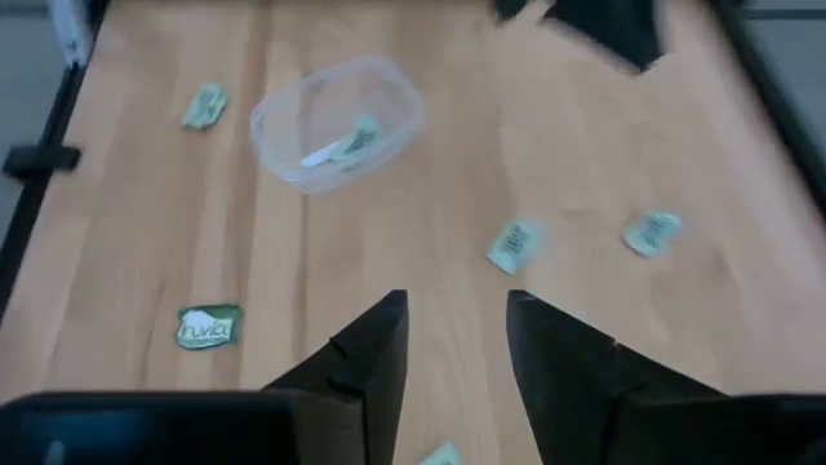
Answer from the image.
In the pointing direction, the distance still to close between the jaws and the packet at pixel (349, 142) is 303 mm.
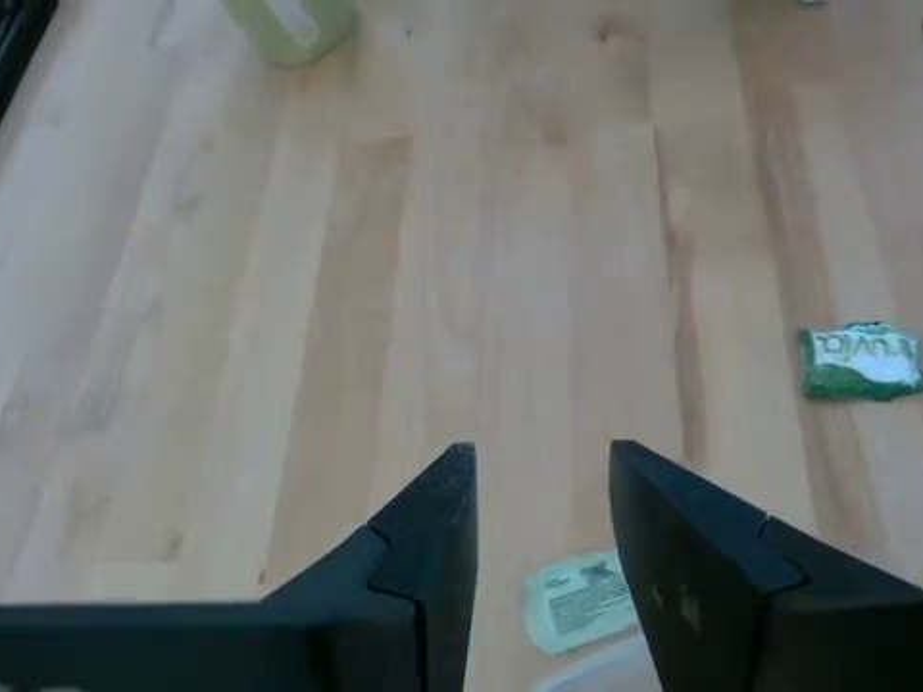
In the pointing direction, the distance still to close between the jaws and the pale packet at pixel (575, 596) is 100 mm.
